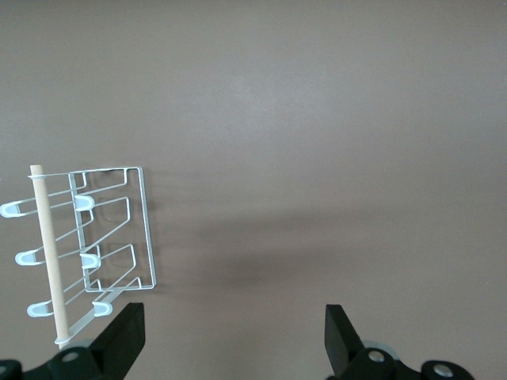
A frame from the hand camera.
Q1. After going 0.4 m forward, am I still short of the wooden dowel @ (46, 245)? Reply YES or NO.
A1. NO.

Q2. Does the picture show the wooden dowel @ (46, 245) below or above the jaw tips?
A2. In the picture, the wooden dowel @ (46, 245) is above the jaw tips.

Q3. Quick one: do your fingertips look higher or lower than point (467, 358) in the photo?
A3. The fingertips are higher in the photo.

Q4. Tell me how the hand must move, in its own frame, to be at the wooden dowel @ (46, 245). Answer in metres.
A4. It's 0.260 m left, 0.025 m down and 0.225 m forward.

